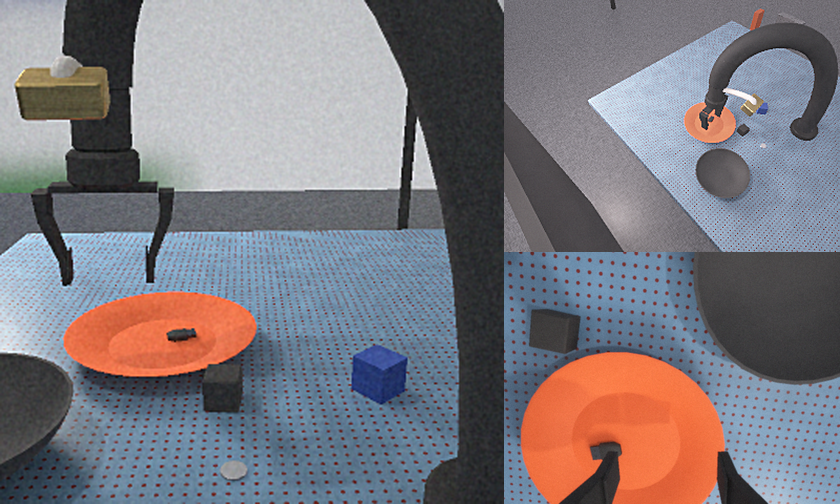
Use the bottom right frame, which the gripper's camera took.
Find the distance between the plate at <630, 416> and the camera. Measure in metres. Leave out the unit. -> 0.250
Work out which of the plug at <603, 449> and the block at <553, 330> is closer to the camera. -> block
distance from camera to the bowl at <773, 312>? Measure in metres. Leave out the unit. -> 0.223
The spot at <514, 309> — depth? Measure in metres. Leave out the unit. -> 0.228
Estimate how far from the lens the spot at <599, 382> is. Measure in metres. Leave out the unit. -> 0.234
